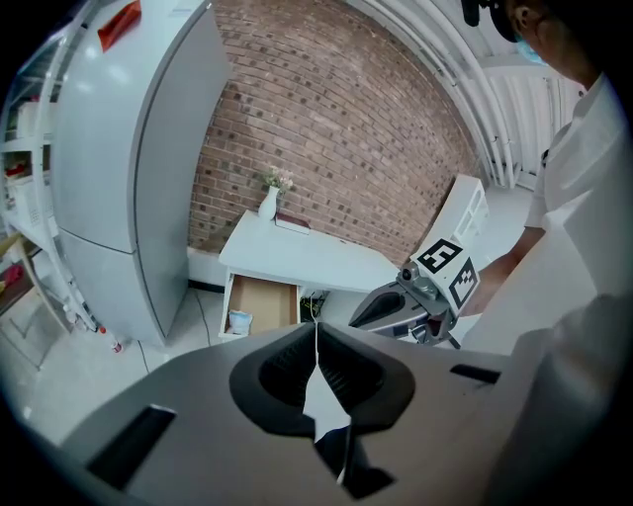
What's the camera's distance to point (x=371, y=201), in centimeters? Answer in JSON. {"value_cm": 121.2}
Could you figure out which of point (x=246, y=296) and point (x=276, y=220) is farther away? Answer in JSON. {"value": "point (x=276, y=220)"}
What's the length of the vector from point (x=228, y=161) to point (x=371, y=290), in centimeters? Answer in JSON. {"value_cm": 113.7}
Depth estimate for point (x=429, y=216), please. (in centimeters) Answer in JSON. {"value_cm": 152.0}
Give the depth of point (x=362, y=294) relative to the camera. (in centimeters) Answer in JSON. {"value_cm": 106.8}
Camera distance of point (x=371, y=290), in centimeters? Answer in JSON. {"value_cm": 73.0}
